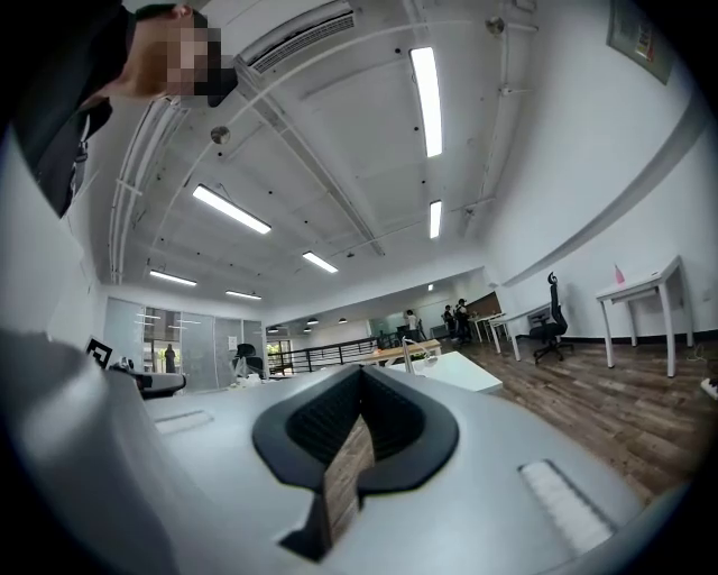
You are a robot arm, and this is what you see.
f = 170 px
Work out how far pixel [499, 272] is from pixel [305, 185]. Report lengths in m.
approx. 4.71 m

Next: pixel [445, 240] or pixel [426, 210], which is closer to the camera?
pixel [426, 210]

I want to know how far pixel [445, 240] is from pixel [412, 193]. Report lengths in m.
approx. 2.17 m

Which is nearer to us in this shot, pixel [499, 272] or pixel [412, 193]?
pixel [412, 193]

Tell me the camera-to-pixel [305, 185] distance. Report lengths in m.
approx. 2.56 m

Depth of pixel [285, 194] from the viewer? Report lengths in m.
approx. 2.65 m

